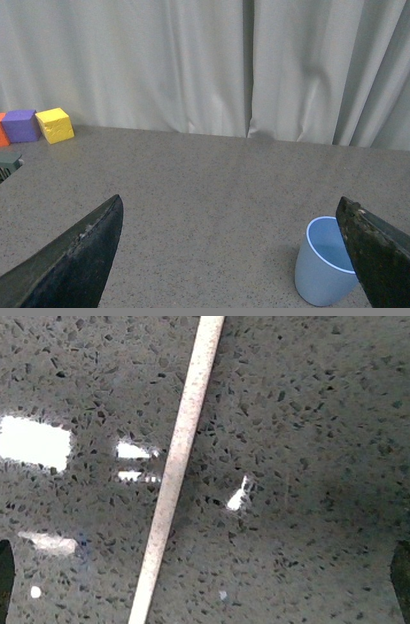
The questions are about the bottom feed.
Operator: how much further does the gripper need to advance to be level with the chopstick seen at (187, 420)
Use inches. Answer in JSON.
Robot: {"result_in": 1.9}
